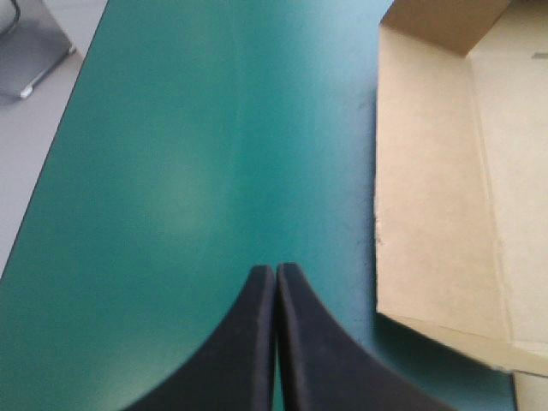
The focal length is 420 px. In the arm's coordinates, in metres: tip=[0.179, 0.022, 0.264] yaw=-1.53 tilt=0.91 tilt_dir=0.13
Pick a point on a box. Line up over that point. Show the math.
Box: pixel (461, 192)
Where the gripper would land: (310, 378)
Offset right in the picture ≈ 0.130 m
Offset up in the picture ≈ 0.133 m
Picture right, in the arm's axes = (cos(yaw), sin(yaw)) = (cos(-1.53), sin(-1.53)) = (0.041, -0.999)
Picture up, in the arm's axes = (-sin(yaw), cos(yaw)) = (0.999, 0.041)
Move = offset right × picture right + offset up × picture up = 0.130 × (0.041, -0.999) + 0.133 × (0.999, 0.041) = (0.138, -0.124) m
Target = tip + move = (0.179, 0.022) + (0.138, -0.124) = (0.317, -0.102) m
Distance to move = √(0.138² + (-0.124)²) = 0.186 m
Lined up before moving (within 0.02 m)? 0.186 ≥ 0.02, so no
